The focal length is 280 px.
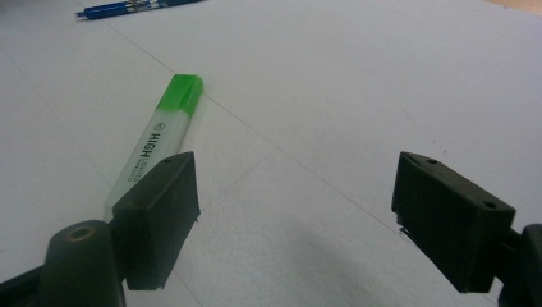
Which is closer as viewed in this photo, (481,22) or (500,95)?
(500,95)

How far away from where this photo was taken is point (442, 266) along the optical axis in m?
0.076

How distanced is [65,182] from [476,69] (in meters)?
0.319

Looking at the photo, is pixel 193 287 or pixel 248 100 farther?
pixel 248 100

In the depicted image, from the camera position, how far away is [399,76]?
8.95 inches

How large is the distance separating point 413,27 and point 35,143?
33.8cm

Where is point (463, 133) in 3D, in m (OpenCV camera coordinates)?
(0.132, -0.013, 0.189)

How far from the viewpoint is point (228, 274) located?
138 mm

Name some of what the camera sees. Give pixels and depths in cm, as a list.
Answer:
- green-capped highlighter marker (160,137): 17.4 cm

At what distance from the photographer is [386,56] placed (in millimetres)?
244

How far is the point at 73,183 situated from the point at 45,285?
151 millimetres

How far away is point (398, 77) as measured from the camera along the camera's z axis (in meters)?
0.227

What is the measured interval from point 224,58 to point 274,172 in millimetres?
130

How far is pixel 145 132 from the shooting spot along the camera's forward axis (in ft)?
0.582

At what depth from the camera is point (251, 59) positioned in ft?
0.809

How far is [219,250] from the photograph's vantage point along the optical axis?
0.477 feet

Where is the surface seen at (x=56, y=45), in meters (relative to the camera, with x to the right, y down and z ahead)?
(-0.210, -0.106, 0.271)
